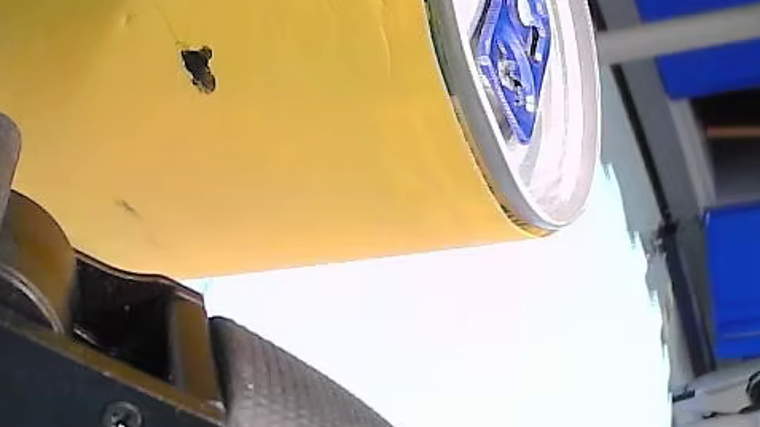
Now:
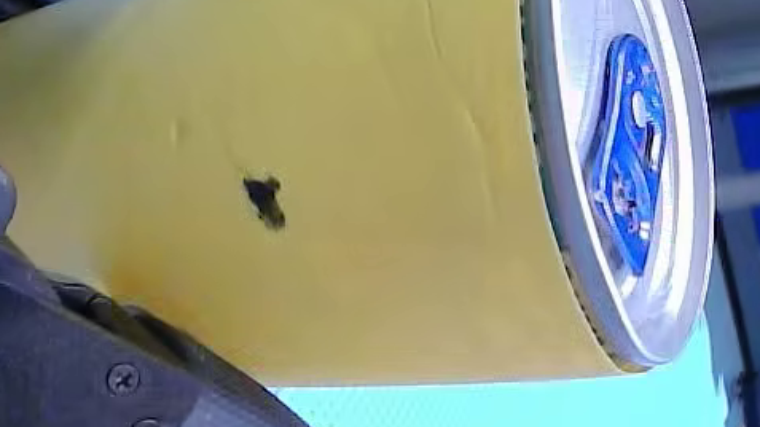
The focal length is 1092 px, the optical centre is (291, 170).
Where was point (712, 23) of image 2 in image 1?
out of view
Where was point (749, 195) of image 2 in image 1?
[651, 46]
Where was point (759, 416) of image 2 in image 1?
[683, 266]
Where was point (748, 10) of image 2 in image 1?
out of view
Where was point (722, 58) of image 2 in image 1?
out of view
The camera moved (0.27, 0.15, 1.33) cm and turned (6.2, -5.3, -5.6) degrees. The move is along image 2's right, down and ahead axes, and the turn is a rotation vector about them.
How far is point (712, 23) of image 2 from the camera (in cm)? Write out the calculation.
Same point in image 1: out of view, so can't triangulate
Depth by eye ≈ 247.4 cm
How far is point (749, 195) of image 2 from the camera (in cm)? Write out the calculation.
Same point in image 1: (651, 46)
Lens distortion: too large to triangulate
Depth by eye ≈ 177.1 cm
